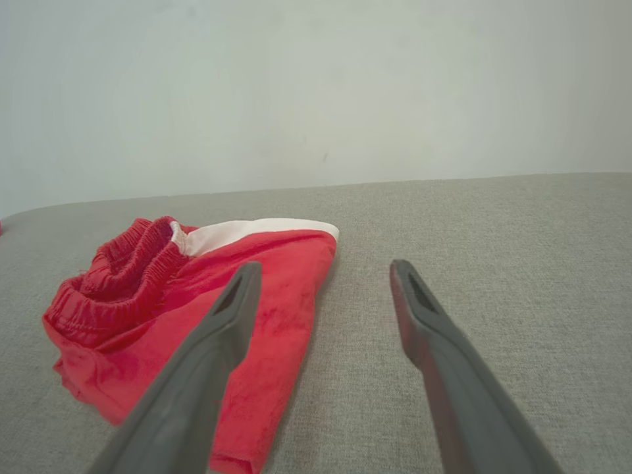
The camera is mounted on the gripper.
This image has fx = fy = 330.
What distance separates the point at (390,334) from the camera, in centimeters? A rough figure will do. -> 20 centimeters.
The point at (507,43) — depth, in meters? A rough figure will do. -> 0.46 meters.
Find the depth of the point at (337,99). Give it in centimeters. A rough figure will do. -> 55 centimeters.
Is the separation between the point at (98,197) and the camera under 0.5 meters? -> No.
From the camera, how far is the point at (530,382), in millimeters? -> 159 millimeters.
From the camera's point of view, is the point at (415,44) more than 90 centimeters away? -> No.
